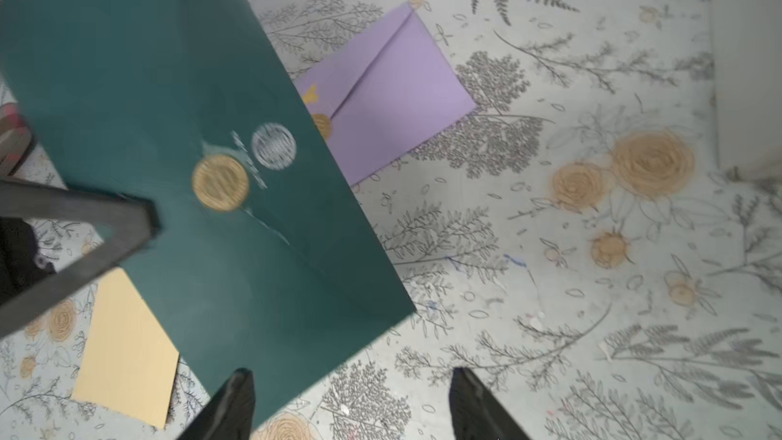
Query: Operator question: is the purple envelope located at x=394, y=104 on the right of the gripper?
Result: yes
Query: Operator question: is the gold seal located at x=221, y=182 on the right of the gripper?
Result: no
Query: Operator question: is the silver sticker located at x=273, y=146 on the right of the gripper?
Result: no
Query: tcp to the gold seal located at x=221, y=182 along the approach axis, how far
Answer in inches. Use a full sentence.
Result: For the fingertips to be even with the gold seal located at x=221, y=182, the arm must advance 3.0 in.
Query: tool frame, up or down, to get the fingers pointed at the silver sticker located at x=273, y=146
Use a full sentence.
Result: In the gripper's frame, pointing straight at the silver sticker located at x=273, y=146 requires the gripper to move up.
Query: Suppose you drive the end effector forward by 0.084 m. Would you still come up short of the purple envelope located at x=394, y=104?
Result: yes
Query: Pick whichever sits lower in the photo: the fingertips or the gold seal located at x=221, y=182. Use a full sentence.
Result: The fingertips are lower in the photo.
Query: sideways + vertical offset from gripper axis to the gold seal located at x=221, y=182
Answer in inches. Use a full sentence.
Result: In the gripper's own frame, pointing the fingers straight at the gold seal located at x=221, y=182 calls for a shift of 2.4 in to the left and 1.1 in up.
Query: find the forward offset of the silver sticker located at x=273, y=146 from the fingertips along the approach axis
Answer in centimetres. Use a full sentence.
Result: The gripper's remaining advance to be level with the silver sticker located at x=273, y=146 is 8.5 cm.
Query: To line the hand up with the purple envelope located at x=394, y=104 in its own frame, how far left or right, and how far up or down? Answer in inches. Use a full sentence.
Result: In the tool frame, pointing the fingers straight at the purple envelope located at x=394, y=104 calls for a shift of 1.2 in to the right and 1.6 in up.
